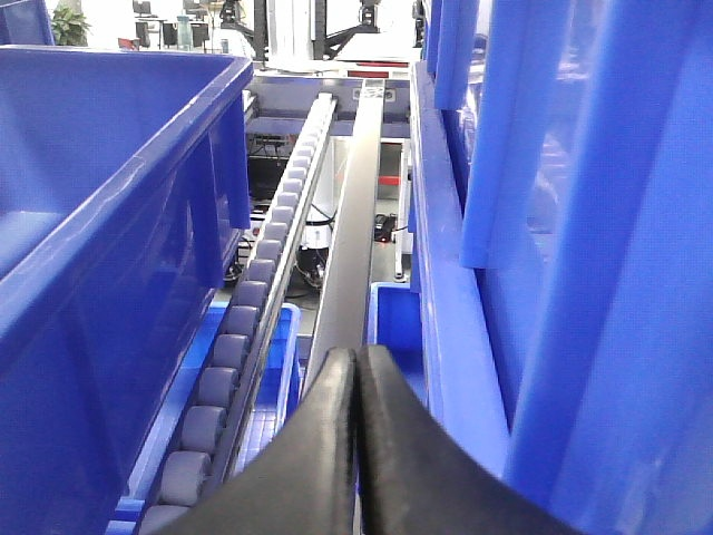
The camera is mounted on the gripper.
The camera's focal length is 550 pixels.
Relative to the camera, pixel [69, 456] sits at a depth of 250 millimetres.
Between pixel [443, 302] and pixel [93, 512], the one that comes first in depth is pixel [443, 302].
Between pixel [461, 31] and pixel [290, 79], the one that comes first in depth is pixel [461, 31].
The z-distance from the camera to pixel [277, 247] is 539 millimetres.
In this image, the depth of pixel [490, 205] is roughly 205 millimetres.
